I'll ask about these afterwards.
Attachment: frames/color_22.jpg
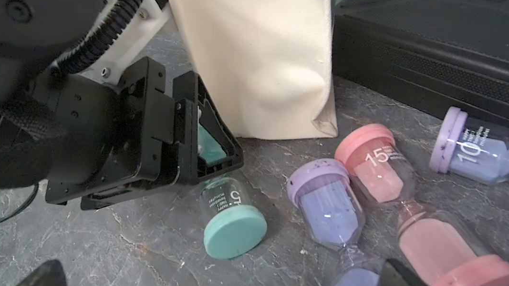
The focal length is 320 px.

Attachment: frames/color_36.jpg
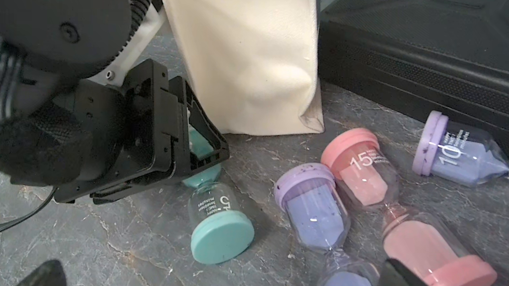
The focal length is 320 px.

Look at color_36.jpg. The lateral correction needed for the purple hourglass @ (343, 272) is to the right.
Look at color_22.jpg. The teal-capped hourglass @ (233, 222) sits 4 in from the gripper's fingertips.
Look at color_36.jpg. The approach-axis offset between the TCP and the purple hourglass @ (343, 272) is 2 in.
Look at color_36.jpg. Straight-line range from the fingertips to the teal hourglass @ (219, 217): 4 in.
